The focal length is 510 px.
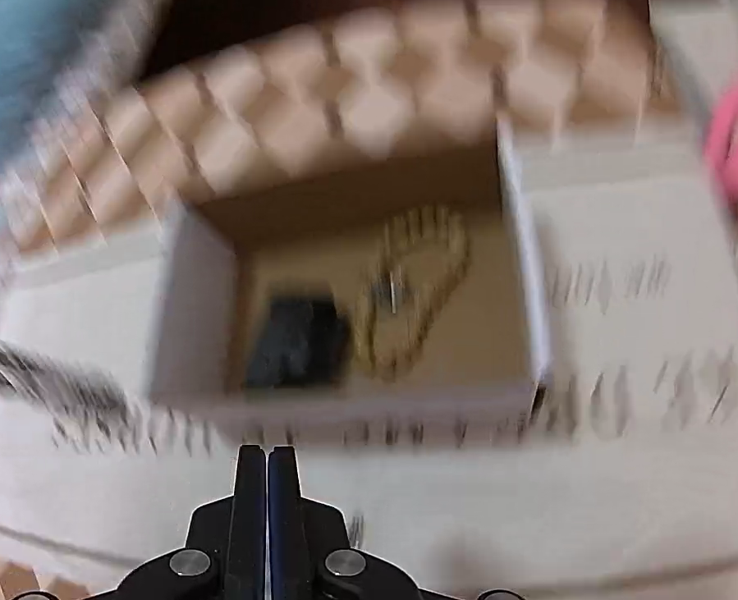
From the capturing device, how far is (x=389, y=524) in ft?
0.764

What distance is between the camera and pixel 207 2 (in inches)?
53.48

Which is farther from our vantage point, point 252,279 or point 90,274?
point 90,274

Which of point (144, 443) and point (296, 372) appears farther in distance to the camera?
point (144, 443)

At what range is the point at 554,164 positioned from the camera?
0.289m

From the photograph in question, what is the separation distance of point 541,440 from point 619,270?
0.101 metres

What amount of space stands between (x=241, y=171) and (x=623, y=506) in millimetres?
324

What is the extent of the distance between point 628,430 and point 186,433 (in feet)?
0.810

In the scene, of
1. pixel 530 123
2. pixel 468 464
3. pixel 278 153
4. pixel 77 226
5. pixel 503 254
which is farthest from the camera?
pixel 77 226

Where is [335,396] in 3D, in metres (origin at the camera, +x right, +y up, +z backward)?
(-0.013, -0.038, -0.195)

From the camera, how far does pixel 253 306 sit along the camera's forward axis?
30.3 centimetres

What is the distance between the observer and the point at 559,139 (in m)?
0.295

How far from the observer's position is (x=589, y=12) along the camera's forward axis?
0.332 meters

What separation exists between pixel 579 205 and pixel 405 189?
0.344 ft

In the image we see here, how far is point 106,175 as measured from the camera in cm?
40.8

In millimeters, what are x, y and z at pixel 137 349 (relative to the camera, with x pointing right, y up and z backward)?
(-157, -33, -318)

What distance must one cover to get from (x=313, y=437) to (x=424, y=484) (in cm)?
6.4

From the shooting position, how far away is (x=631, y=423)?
22.1 cm

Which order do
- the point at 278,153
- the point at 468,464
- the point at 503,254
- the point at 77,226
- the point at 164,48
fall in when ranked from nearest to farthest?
the point at 468,464
the point at 503,254
the point at 278,153
the point at 77,226
the point at 164,48

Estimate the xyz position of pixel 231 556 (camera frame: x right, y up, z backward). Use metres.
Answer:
(-0.022, -0.045, -0.078)

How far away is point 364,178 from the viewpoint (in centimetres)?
25.7

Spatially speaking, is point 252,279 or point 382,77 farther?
point 382,77

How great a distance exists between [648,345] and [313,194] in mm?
194
